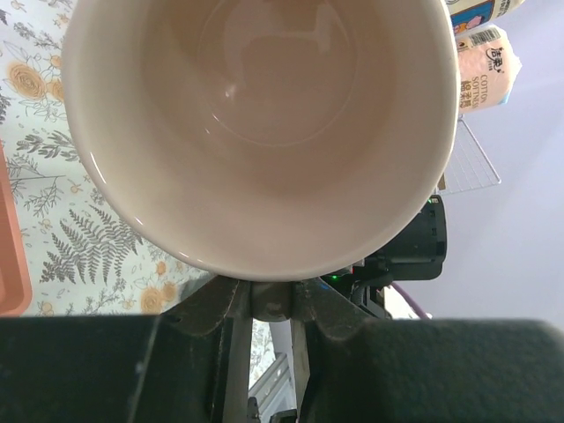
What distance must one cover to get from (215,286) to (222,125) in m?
0.07

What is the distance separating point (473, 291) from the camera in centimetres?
71.1

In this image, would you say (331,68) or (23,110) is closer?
(331,68)

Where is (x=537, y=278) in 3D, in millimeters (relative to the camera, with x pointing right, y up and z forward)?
(514, -126, 670)

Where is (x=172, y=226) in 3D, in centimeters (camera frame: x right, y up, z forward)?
(-3.1, -0.3, 10.5)

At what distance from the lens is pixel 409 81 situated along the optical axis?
0.09m

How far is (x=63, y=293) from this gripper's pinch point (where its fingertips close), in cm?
33.0

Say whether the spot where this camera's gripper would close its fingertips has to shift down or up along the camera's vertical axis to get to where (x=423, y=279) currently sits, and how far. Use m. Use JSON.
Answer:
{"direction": "down", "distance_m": 0.038}

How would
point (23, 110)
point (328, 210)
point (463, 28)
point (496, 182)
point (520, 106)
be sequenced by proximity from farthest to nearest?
point (520, 106) → point (496, 182) → point (463, 28) → point (23, 110) → point (328, 210)

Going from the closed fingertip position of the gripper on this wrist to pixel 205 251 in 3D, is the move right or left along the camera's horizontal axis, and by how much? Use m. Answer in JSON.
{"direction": "left", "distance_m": 0.019}

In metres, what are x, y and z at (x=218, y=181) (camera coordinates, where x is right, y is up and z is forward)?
(-0.020, 0.012, 0.126)

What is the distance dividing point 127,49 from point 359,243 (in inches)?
3.38

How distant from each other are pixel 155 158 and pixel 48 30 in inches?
17.45

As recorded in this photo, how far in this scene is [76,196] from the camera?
0.41 m

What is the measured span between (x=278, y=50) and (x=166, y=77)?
4.1 cm

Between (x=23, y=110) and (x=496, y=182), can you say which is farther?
(x=496, y=182)

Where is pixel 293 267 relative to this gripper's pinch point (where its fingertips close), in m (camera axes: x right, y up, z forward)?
(0.007, 0.003, -0.049)

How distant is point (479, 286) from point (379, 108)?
2.414 ft

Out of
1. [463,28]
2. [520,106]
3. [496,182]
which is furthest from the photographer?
[520,106]

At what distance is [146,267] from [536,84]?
0.78 m

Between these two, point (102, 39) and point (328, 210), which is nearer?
point (102, 39)

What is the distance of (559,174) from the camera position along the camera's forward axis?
64.8 centimetres

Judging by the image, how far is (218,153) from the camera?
132 millimetres

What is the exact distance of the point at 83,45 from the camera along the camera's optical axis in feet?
0.27

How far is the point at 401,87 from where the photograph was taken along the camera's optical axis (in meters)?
0.10

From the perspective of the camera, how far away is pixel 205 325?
0.07 metres

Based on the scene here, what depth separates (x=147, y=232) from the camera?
9.9cm
